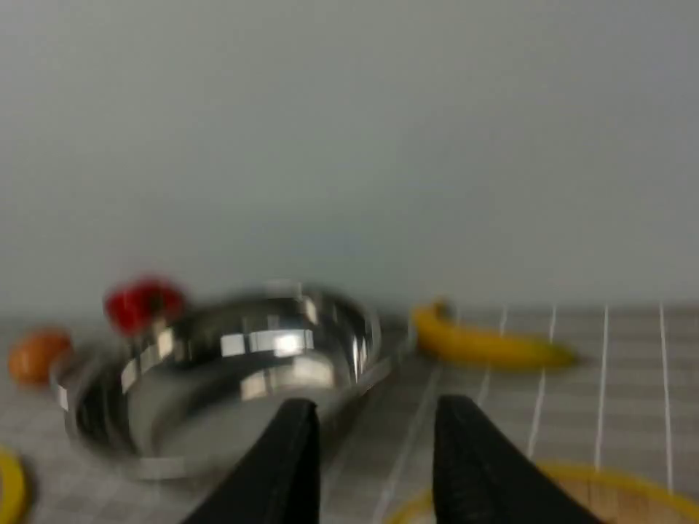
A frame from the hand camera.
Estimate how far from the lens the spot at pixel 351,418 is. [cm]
57.4 centimetres
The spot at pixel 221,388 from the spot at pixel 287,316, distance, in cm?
10.0 centimetres
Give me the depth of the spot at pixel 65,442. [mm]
670 millimetres
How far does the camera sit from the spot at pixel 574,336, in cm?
62.1 centimetres
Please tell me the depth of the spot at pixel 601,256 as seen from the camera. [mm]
650 millimetres
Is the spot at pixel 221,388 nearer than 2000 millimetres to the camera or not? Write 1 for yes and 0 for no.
1
